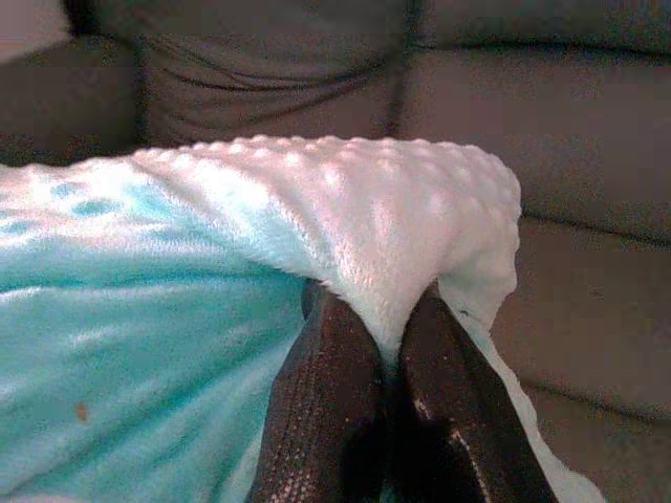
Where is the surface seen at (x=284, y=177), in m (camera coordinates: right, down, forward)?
(-0.013, -0.018, 0.105)

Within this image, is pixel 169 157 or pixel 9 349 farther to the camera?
pixel 169 157

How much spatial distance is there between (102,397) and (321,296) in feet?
0.180

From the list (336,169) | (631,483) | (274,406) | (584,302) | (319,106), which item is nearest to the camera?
(274,406)

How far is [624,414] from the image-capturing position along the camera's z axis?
427 millimetres

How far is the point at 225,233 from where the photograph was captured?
0.320 feet

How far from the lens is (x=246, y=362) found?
10.0 centimetres

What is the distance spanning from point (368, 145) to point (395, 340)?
8.8cm

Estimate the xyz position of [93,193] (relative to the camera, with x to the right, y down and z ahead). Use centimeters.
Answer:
(-7.0, -1.6, 12.0)

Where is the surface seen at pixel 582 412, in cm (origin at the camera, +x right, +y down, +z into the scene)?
(24.9, 16.7, 42.7)

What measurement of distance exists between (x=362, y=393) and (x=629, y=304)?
0.586 meters

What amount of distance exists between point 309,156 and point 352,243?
4.8 cm

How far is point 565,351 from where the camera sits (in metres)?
0.475

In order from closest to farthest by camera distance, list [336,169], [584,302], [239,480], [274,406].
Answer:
[274,406]
[239,480]
[336,169]
[584,302]

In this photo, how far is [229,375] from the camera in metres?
0.099

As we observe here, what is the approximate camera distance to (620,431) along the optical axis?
0.412m

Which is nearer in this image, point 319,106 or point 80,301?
point 80,301

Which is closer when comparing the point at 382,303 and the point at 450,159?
the point at 382,303

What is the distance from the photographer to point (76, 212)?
4.55 inches

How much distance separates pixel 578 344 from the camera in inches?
18.94

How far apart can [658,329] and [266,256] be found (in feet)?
1.870

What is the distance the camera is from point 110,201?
117 mm

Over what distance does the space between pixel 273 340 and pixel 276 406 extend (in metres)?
0.039
